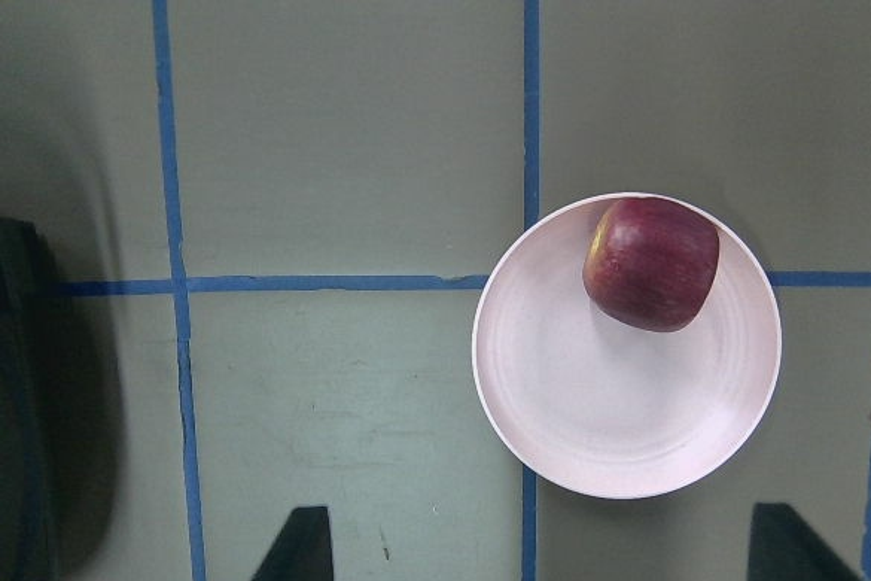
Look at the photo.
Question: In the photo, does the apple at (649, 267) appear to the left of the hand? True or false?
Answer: False.

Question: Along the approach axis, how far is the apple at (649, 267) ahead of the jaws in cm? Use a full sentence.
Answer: Only counting the approach direction, the apple at (649, 267) is forward of the fingertip plane by 24.1 centimetres.

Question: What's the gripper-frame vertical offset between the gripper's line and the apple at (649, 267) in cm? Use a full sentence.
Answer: According to the wrist camera, the apple at (649, 267) sits relative to the claw's center line at 3.9 centimetres up.

